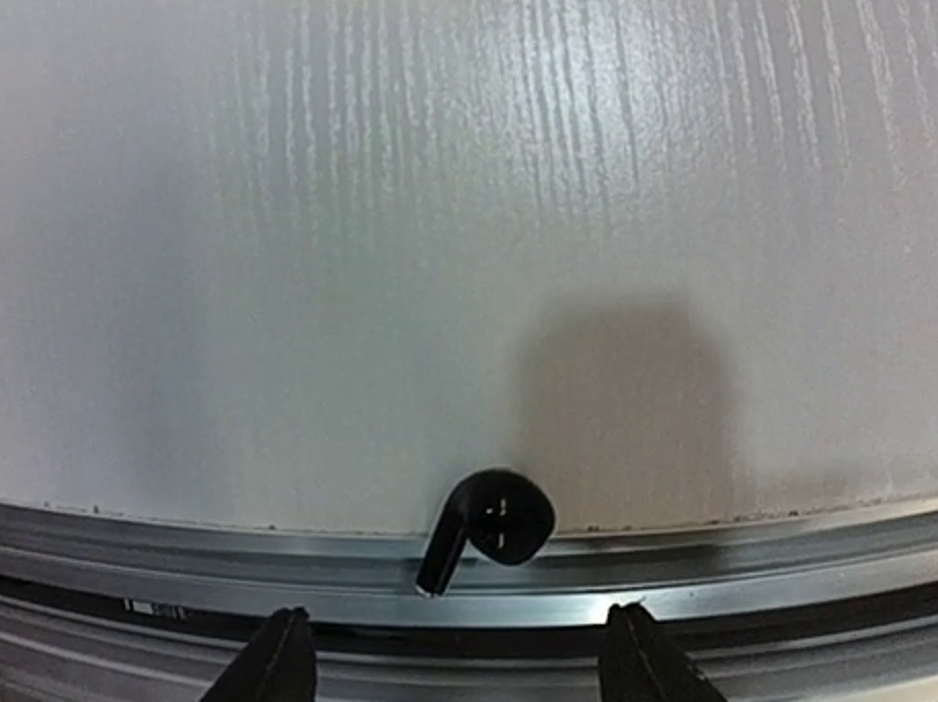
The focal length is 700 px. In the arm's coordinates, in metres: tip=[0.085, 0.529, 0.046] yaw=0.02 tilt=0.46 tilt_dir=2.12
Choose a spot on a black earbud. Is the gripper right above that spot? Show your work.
Black earbud: pixel (497, 510)
Spot straight below the gripper: (495, 557)
Gap right in the picture ≈ 0.002 m
Gap up in the picture ≈ 0.013 m
Picture right, in the arm's axes = (cos(yaw), sin(yaw)) = (cos(0.02), sin(0.02)) = (1.000, 0.020)
Picture up, in the arm's axes = (-sin(yaw), cos(yaw)) = (-0.020, 1.000)
Move = gap right · picture right + gap up · picture up = 0.002 · (1.000, 0.020) + 0.013 · (-0.020, 1.000) = (0.002, 0.013) m
Target = tip + move = (0.085, 0.529) + (0.002, 0.013) = (0.087, 0.542) m
Length of the move = √(0.002² + 0.013²) = 0.013 m
Lined up (within 0.02 m)? 0.013 < 0.02, so yes
